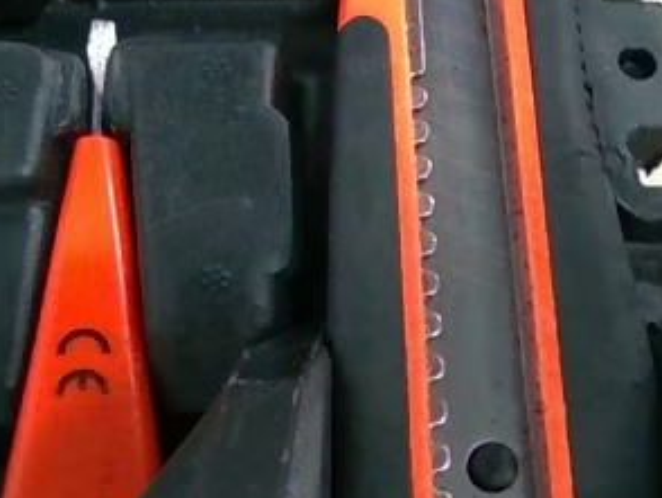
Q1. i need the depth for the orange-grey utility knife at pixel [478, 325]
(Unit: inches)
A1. around 3.5 inches

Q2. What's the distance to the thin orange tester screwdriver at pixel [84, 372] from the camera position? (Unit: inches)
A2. around 3.6 inches

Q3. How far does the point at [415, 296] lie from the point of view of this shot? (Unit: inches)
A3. around 3.5 inches

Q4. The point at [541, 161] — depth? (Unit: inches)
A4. around 3.7 inches

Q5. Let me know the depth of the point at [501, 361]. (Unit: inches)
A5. around 3.4 inches

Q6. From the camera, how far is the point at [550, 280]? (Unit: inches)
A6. around 3.5 inches

